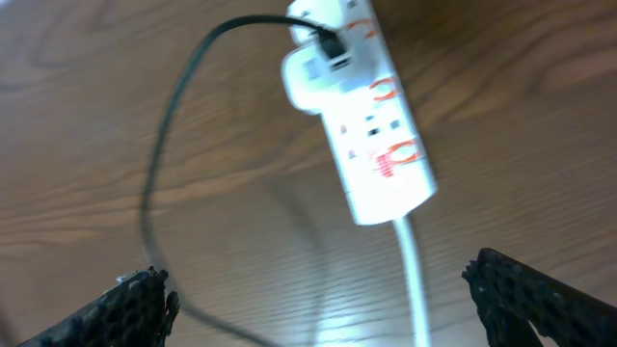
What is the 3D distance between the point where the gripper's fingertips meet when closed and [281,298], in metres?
0.230

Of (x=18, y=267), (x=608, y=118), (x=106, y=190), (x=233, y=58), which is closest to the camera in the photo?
(x=608, y=118)

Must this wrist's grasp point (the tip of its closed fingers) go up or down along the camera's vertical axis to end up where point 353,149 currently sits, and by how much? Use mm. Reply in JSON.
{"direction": "up", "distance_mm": 54}

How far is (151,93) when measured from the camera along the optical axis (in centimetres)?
35.4

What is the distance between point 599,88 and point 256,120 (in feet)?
0.944

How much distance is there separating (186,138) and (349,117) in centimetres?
18.3

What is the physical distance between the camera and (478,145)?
0.864 feet

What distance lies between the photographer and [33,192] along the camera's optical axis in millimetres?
406

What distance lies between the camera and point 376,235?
28.1cm

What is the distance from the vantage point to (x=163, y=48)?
35.0 centimetres

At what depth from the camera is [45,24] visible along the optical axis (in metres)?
0.403

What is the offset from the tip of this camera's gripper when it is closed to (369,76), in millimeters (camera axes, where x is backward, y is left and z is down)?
(-143, -49, -108)

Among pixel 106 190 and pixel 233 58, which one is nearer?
pixel 233 58

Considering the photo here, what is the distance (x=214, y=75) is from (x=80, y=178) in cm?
21.9

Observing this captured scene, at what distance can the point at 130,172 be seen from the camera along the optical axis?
1.184 ft

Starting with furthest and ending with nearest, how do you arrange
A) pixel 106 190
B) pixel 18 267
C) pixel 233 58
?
pixel 18 267
pixel 106 190
pixel 233 58

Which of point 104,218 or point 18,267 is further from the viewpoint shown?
point 18,267

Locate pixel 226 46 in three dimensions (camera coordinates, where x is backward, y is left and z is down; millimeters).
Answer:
(-328, 84, -132)

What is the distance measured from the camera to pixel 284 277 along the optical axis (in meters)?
0.305

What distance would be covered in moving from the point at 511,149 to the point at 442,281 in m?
0.125

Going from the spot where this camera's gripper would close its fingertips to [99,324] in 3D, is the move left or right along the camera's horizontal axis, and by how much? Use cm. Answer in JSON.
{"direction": "left", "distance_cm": 4.5}

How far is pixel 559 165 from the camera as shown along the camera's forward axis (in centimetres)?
24.6

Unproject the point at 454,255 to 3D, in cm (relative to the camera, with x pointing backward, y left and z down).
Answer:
(-26.5, -12.7, 7.1)

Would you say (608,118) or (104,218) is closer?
(608,118)

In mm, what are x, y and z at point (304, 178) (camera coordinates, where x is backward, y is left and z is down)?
(-301, 1, 6)

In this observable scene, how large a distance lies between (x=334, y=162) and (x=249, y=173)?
0.088 m

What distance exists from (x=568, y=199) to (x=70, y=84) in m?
0.539
